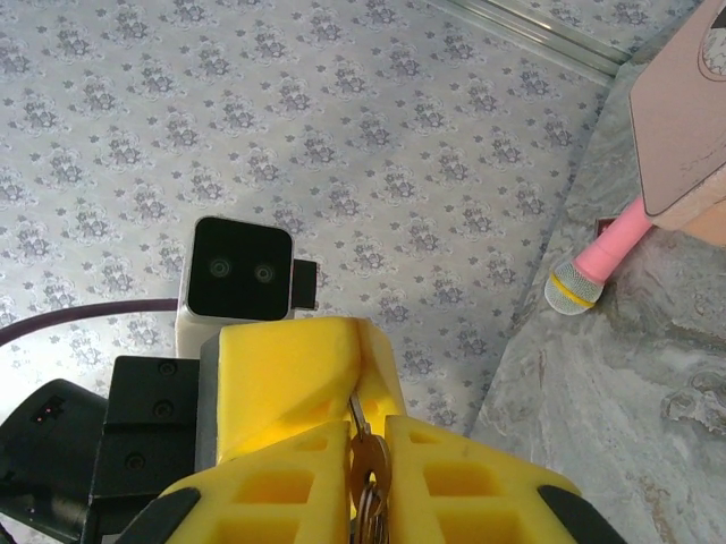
the depth at the thin silvery key at x=356, y=410? In metres, please.
Approximately 0.095 m.
nearer the camera? the small brass padlock at x=370, y=462 or point x=205, y=207
The small brass padlock at x=370, y=462.
From the camera, how far is point x=23, y=186? In metres, please.
Approximately 0.620 m.
Camera-to-point x=369, y=204 range? In metres, please.
Approximately 0.640 m.
